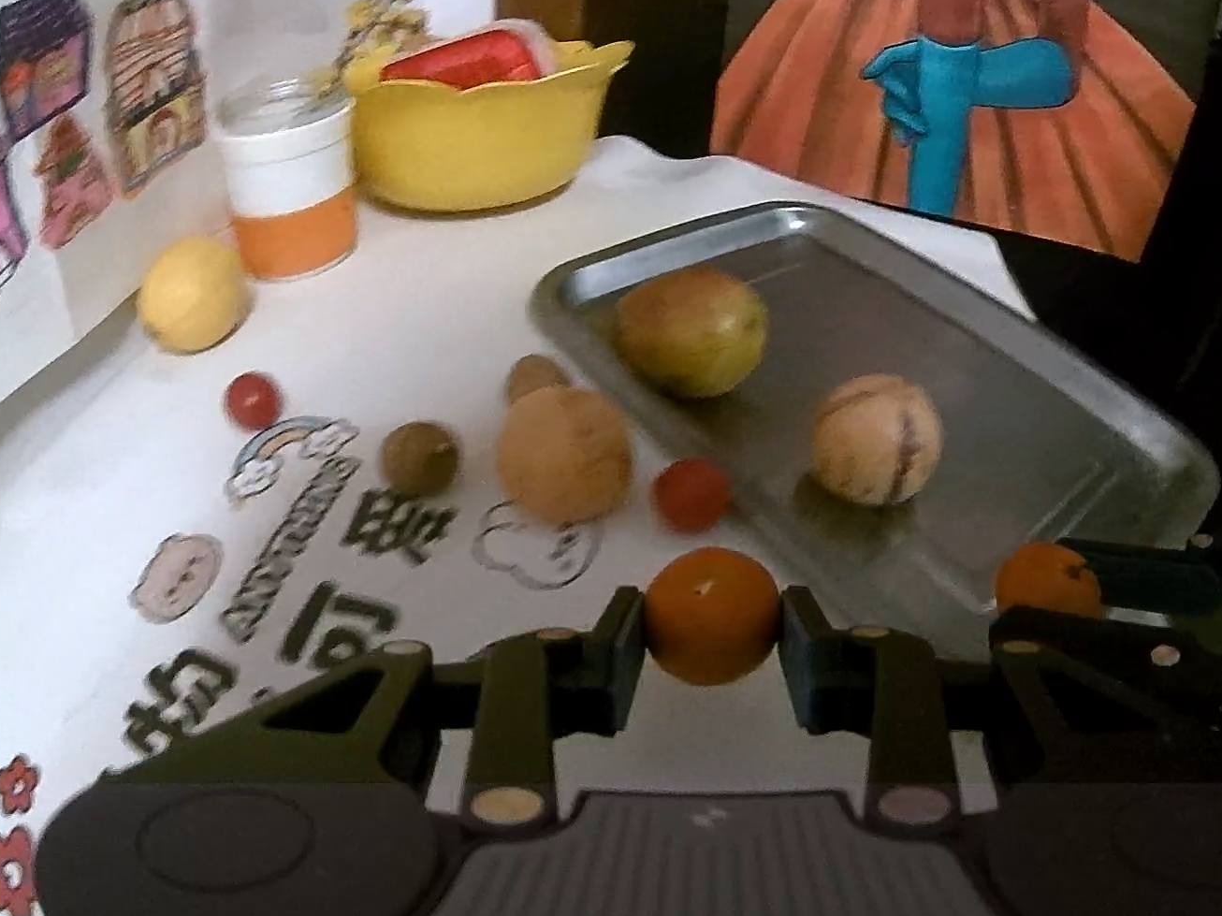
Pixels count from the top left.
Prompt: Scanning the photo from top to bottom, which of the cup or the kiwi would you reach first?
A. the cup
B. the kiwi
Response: A.

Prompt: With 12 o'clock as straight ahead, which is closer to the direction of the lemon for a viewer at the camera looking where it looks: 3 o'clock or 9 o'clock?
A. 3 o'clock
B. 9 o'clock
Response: B.

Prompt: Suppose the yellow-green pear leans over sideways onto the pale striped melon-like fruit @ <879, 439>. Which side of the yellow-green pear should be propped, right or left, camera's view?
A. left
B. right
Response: B.

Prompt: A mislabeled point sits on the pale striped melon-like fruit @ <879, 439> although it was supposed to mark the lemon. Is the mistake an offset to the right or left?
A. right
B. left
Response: A.

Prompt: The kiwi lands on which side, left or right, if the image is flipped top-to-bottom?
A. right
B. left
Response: B.

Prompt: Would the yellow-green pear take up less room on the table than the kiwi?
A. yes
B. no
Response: B.

